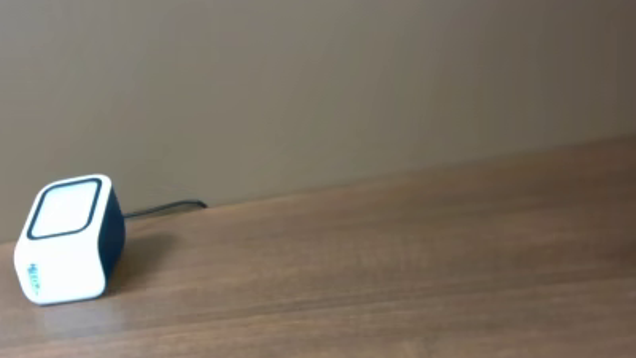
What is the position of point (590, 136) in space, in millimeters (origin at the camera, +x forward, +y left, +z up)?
(640, -307, 47)

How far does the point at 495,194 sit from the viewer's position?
55.7cm

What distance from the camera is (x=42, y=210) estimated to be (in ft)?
1.658

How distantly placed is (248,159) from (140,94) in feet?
0.480

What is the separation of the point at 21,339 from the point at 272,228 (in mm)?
273

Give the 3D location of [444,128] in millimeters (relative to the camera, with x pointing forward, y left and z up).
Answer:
(622, -141, 57)

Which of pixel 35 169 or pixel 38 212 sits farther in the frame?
pixel 35 169

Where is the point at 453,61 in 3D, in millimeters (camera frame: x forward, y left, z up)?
(591, -143, 126)

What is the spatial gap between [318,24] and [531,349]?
0.373 metres

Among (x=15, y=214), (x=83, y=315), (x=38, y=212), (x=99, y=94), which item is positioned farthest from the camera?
(x=15, y=214)

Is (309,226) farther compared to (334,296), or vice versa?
(309,226)

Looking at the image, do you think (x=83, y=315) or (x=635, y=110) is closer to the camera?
(x=83, y=315)

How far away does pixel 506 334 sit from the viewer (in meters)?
0.367

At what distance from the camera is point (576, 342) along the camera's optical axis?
1.156 ft

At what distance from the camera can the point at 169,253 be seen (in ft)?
1.770

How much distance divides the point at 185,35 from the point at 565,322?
0.442 m

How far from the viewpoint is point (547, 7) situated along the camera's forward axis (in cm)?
57.8

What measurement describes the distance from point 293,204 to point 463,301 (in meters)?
0.255

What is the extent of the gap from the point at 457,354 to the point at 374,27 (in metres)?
0.351

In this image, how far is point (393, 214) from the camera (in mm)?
552

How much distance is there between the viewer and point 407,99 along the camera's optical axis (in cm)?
60.4

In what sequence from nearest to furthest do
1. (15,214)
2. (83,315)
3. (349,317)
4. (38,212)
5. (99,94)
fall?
(349,317) < (83,315) < (38,212) < (99,94) < (15,214)

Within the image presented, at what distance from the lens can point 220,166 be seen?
0.617m
